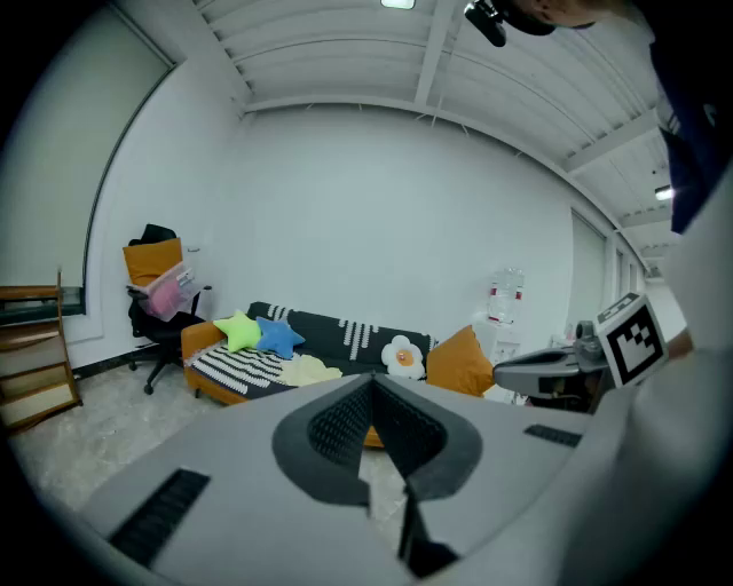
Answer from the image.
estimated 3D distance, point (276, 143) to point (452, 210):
1.72 m
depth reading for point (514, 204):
1.23 m
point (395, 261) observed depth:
1.30 m
